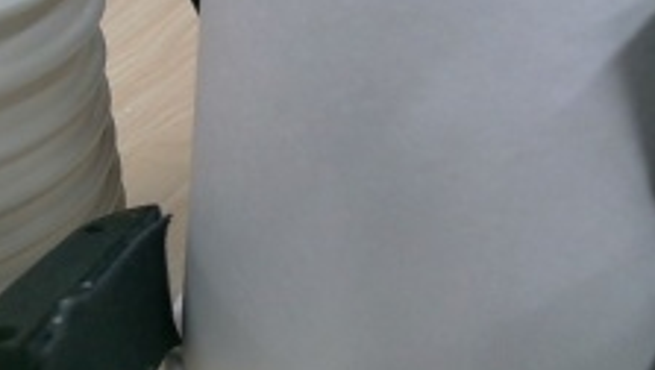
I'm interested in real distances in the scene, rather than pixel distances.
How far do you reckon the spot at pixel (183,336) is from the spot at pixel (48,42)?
Approximately 0.061 metres.
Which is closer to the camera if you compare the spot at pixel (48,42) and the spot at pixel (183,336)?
Looks like the spot at pixel (183,336).
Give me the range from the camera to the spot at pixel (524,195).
The depth is 0.063 metres.
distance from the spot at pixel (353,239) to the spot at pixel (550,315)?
Straight line: 0.023 metres.
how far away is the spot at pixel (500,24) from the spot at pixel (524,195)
Roughly 0.017 metres.
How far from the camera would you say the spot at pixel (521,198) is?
Somewhere near 0.063 metres.
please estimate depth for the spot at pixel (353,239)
0.067 metres, roughly.
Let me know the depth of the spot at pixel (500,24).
Maybe 0.057 metres.
